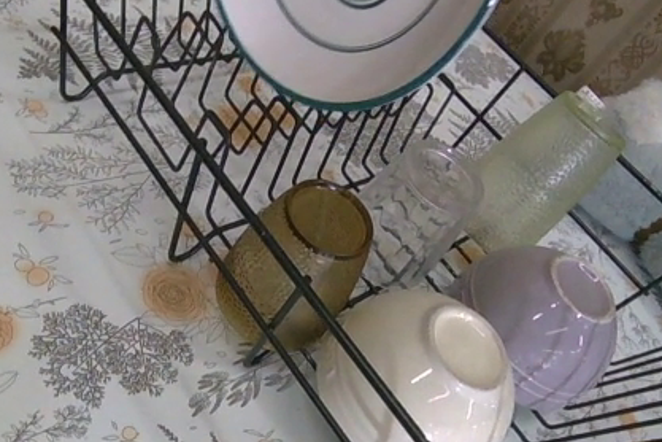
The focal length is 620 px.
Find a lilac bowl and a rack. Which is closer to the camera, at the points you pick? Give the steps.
Lilac bowl: at (550, 306), depth ~ 37.3 cm
Rack: at (143, 3), depth ~ 53.4 cm
Depths: 37.3 < 53.4
Answer: lilac bowl
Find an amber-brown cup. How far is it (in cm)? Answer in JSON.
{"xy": [319, 223], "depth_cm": 30.6}
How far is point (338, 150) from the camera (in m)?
0.524
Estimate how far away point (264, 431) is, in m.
0.343
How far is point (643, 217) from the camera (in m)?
0.583
